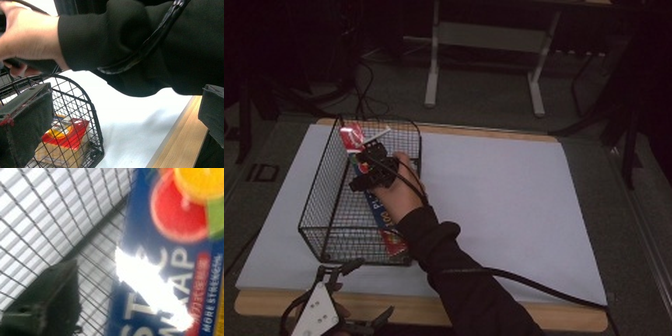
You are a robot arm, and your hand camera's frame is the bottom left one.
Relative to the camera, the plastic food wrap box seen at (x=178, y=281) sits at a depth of 11.9 centimetres.
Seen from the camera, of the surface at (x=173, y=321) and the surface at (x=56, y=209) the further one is the surface at (x=56, y=209).
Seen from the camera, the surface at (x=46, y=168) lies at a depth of 17.0 centimetres.
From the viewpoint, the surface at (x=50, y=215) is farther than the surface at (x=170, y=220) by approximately 7.3 centimetres.
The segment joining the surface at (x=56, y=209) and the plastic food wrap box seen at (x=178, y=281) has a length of 11.3 centimetres.
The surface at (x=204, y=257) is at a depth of 11.9 centimetres.
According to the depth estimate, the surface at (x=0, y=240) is 17.6 centimetres from the camera.
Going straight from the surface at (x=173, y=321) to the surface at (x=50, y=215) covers 12.0 centimetres.
